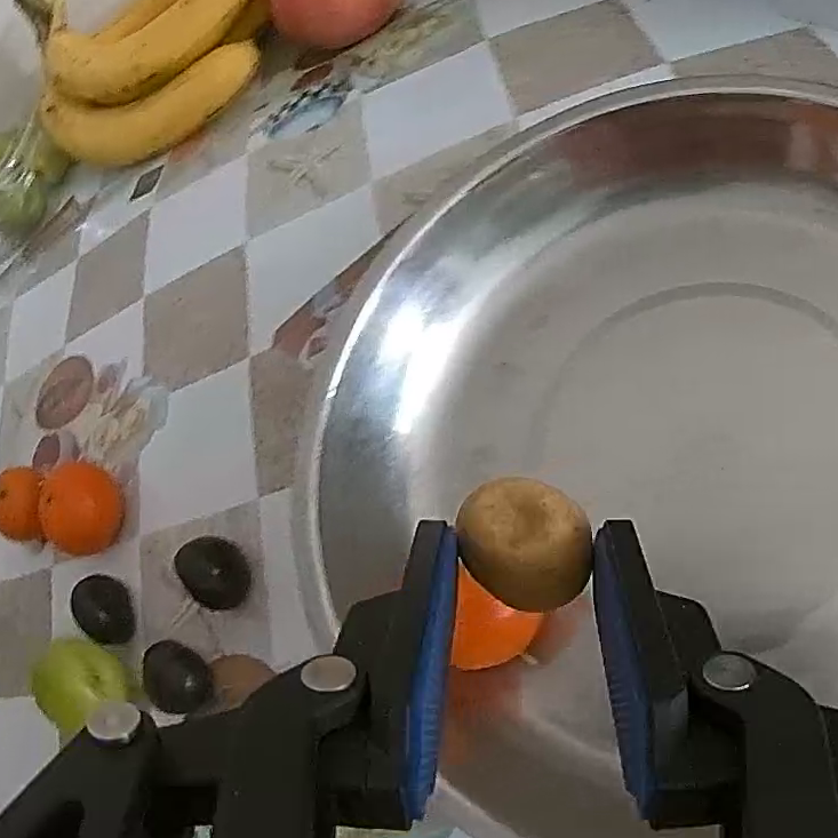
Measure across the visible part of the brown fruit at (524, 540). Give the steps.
Actual size ≈ 2.4 cm
Edges: (524, 478), (524, 611)
Size in the image = 611 - 478 = 133 px
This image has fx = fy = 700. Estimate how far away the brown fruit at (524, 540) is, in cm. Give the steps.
Depth = focal length × actual size / size in the image = 700 × 2.4 / 133 = 12.6 cm
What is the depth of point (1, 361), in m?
0.352
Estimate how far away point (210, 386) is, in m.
0.277
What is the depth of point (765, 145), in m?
0.215
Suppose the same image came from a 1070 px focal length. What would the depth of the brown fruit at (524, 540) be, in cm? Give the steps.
Depth = focal length × actual size / size in the image = 1070 × 2.4 / 133 = 19.3 cm
